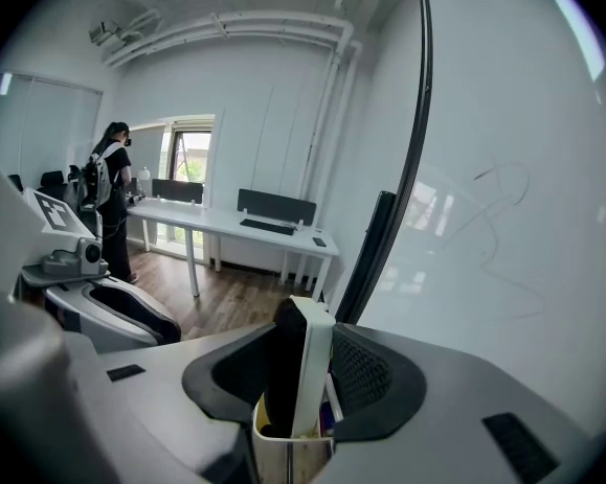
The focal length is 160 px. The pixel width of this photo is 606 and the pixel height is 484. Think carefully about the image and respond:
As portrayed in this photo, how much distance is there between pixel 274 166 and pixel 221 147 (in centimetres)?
63.6

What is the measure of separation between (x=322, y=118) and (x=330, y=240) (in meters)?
1.22

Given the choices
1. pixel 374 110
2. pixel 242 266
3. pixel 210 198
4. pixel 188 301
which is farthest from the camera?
pixel 242 266

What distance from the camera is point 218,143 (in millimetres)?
1445

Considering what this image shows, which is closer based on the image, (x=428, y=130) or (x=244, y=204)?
(x=428, y=130)

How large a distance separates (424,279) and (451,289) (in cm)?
2.3

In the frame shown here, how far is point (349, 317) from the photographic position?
0.18 m

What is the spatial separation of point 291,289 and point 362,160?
153.8 cm

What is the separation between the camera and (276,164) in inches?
60.33

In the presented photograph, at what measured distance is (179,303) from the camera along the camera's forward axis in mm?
1204

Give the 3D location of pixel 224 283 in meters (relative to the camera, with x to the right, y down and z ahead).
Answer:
(-0.875, 0.462, 1.634)

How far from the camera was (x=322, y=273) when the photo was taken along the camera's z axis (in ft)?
3.91

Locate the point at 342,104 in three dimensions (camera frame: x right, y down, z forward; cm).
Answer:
(38.8, -139.8, 127.7)

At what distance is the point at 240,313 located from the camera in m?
1.32

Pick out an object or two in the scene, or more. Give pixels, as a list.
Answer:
- cream whiteboard box (281, 457)

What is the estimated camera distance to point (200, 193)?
5.013 ft

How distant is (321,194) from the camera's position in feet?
5.16

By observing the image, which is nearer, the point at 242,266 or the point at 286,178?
the point at 286,178
